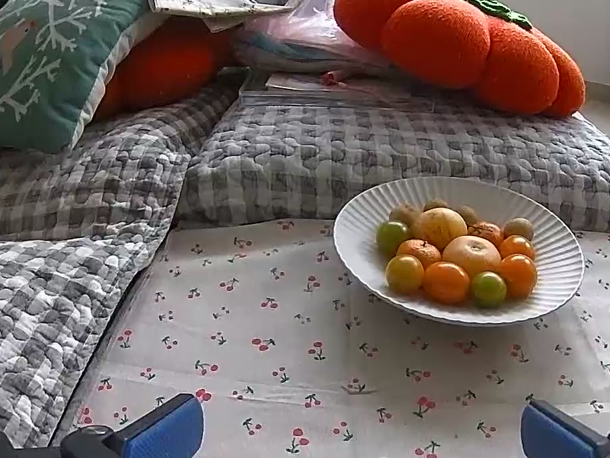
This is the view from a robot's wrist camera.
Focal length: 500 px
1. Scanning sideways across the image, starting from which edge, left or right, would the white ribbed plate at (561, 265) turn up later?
left
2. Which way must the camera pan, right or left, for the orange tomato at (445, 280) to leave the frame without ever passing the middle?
left
